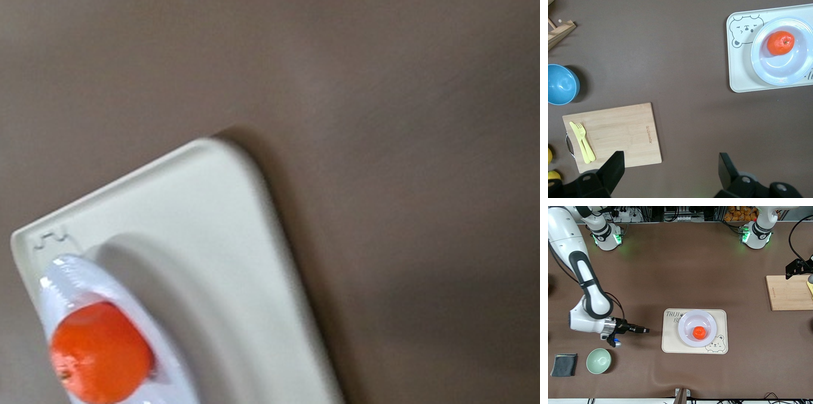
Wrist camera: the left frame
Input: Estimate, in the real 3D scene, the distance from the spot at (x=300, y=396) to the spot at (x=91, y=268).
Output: 18.9 cm
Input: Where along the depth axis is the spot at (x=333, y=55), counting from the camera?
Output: 23.9 cm
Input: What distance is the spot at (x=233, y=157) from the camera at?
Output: 28.8 cm
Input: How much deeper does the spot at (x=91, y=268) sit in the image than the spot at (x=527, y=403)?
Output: 20.3 cm
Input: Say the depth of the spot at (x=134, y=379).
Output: 41.7 cm
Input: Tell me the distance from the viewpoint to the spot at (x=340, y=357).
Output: 29.0 cm
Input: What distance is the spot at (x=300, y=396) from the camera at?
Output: 31.9 cm
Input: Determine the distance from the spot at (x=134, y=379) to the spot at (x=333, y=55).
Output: 29.0 cm
